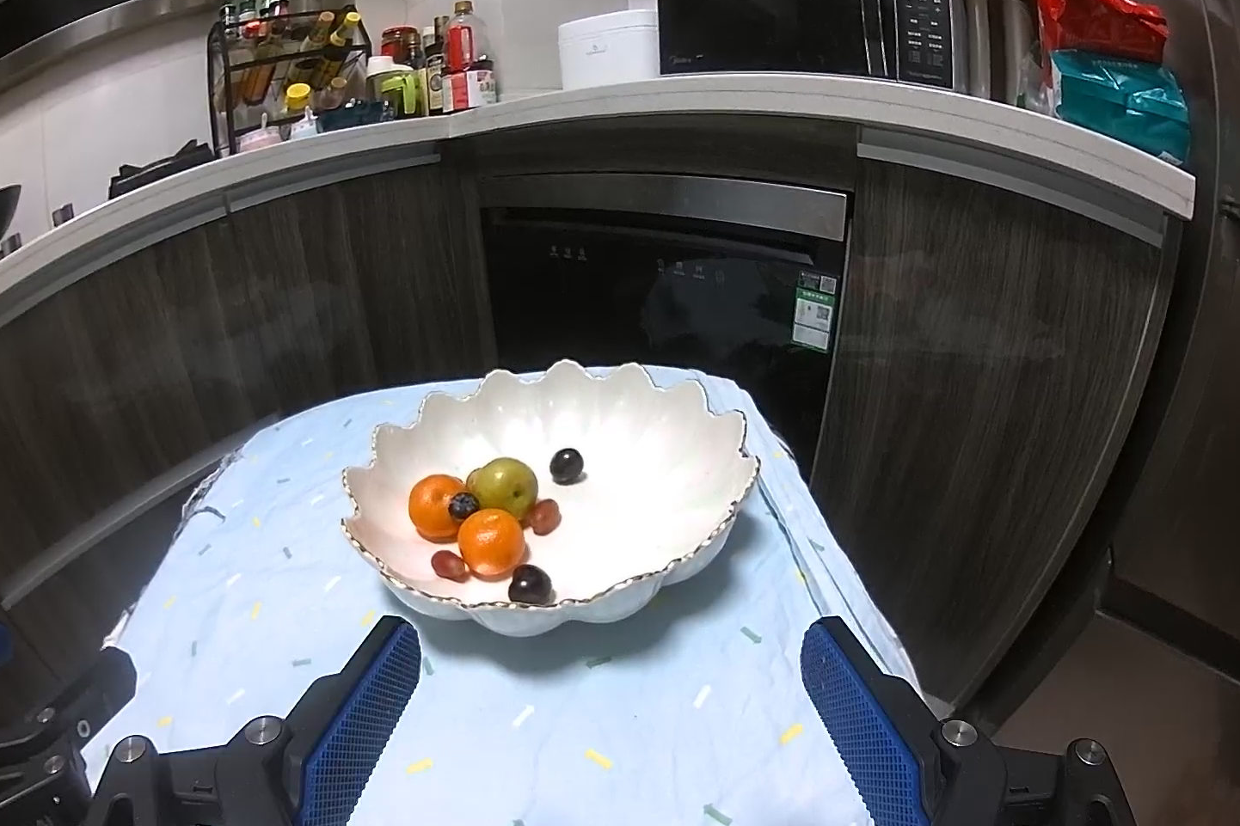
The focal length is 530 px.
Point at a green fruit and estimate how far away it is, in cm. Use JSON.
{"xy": [505, 484], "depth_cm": 35.9}
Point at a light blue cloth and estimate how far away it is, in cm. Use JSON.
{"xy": [561, 737], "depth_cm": 24.6}
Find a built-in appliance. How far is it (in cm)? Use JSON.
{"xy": [664, 290], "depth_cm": 62.0}
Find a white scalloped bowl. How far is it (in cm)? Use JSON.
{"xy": [647, 437], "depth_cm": 43.0}
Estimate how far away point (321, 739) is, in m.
0.065
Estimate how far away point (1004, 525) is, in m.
0.440
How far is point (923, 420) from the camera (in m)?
0.467
